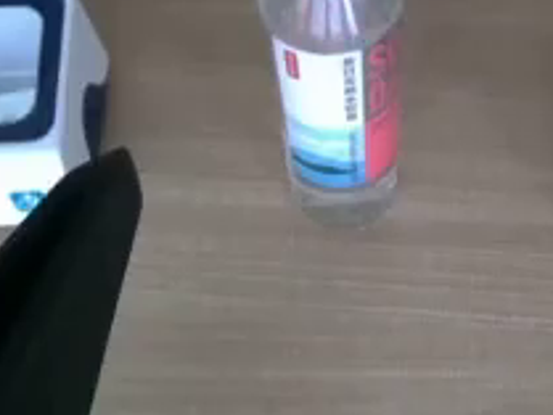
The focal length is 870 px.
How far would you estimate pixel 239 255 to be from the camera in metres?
0.465

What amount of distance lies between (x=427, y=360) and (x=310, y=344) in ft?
0.193

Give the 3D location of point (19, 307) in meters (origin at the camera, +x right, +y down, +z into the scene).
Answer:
(-0.026, 0.010, 0.095)

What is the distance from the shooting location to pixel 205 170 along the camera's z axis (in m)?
0.493

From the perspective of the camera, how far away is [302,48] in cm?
33.4

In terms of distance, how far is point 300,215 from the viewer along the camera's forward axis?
0.473 m

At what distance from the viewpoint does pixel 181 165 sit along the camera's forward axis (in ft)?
1.627

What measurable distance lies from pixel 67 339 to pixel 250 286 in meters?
0.358

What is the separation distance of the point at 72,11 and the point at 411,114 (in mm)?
190

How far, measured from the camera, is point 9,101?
457mm

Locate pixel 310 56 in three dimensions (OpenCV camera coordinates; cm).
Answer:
(1.4, -5.8, 33.5)

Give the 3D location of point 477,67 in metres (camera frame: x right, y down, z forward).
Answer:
(0.122, -0.085, 0.511)

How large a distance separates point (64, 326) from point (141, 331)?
35.9 centimetres

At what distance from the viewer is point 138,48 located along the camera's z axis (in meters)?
0.538

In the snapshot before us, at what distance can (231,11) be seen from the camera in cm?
54.8

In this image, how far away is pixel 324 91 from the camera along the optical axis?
1.159ft

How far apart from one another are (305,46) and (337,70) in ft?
0.054

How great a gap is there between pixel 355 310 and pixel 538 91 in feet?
0.578
